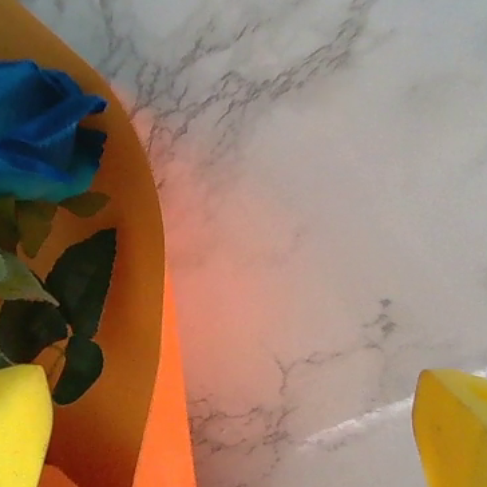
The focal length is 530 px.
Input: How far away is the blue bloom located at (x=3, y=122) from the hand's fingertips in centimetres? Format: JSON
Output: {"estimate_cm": 10.8}
